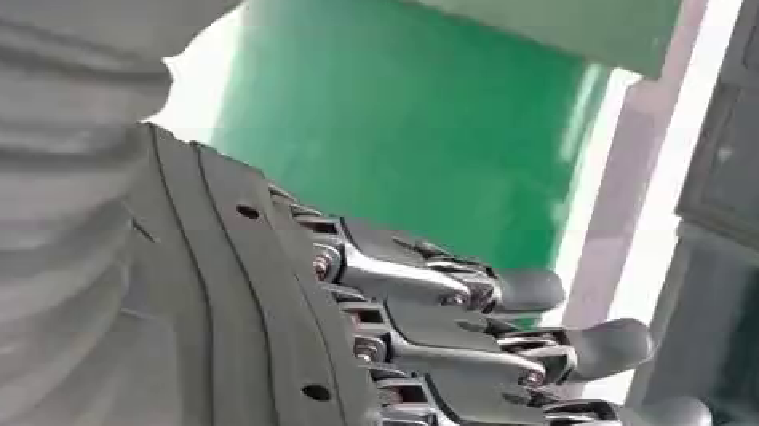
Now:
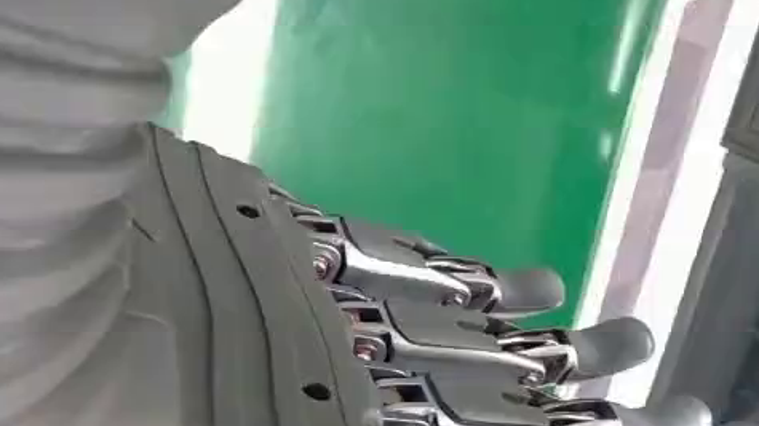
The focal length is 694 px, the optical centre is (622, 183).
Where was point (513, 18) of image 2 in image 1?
[449, 108]
